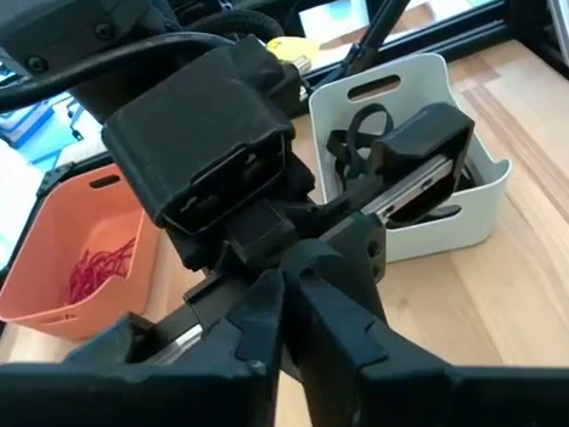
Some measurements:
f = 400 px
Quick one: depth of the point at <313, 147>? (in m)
approx. 0.503 m
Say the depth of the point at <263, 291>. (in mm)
approx. 87 mm
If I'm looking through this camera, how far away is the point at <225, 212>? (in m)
approx. 0.142 m
